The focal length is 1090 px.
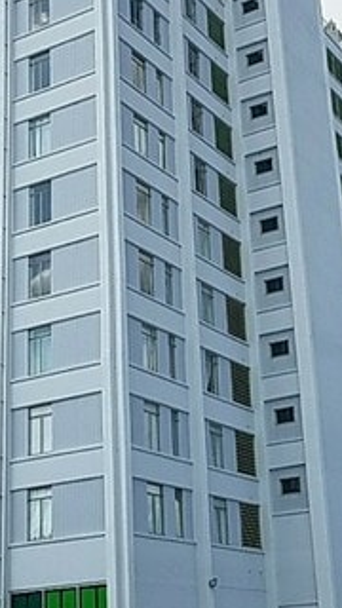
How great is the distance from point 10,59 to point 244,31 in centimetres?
1392

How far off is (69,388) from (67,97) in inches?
459

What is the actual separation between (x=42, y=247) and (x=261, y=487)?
13603 mm

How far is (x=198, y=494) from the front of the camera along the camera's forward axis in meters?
40.3

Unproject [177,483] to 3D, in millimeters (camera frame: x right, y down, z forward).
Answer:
(244, 6486, 39328)

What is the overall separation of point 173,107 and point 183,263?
708 centimetres

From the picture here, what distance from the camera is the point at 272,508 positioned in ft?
147

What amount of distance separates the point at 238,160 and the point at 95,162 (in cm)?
1200

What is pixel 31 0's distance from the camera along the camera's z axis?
45052 millimetres

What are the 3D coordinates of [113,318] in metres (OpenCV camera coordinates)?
(-2.01, 0.49, 37.80)

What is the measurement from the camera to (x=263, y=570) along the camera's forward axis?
43.7m

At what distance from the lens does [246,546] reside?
43.2m

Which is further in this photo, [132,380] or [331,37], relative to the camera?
[331,37]

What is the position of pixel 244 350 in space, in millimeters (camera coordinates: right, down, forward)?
(3160, 2005, 46883)

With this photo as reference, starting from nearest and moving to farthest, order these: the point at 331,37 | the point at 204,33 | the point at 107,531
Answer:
the point at 107,531 → the point at 204,33 → the point at 331,37

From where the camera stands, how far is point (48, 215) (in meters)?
41.3

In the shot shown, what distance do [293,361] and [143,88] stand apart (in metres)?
13.1

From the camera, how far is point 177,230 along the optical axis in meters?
44.0

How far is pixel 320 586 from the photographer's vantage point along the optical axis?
1682 inches

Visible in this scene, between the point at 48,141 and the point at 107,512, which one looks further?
the point at 48,141

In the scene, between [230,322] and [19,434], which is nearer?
[19,434]

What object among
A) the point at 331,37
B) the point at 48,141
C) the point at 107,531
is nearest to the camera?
the point at 107,531

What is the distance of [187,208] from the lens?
147 feet
